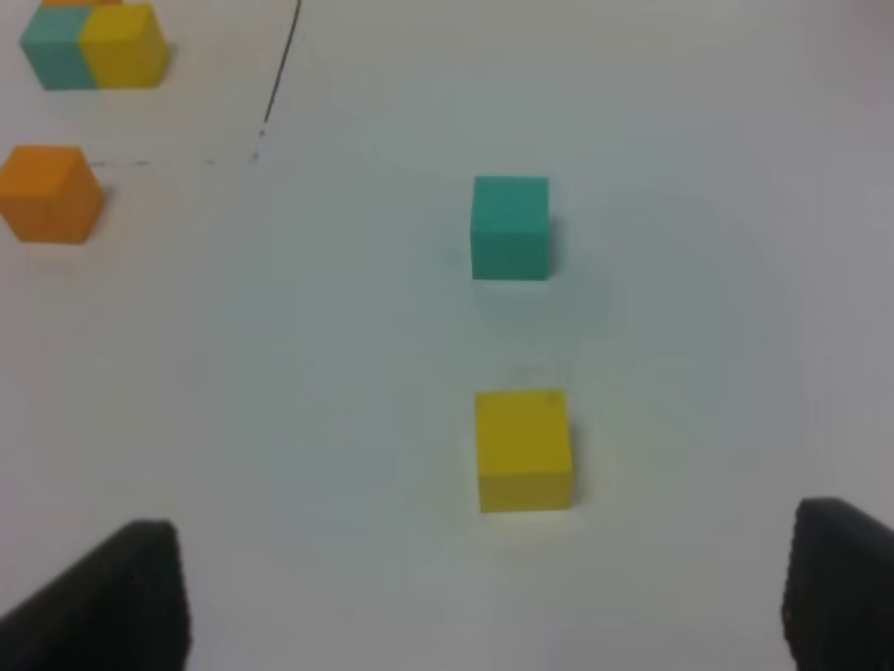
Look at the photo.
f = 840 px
Suppose the yellow cube located at x=523, y=448 got nudged directly toward the orange cube located at x=50, y=193. Would it move to the left or right in the image? Answer: left
In the camera image, which way does the gripper travel when it goes straight from the teal cube located at x=511, y=227 over to the orange cube located at x=50, y=193: right or left? Answer: left
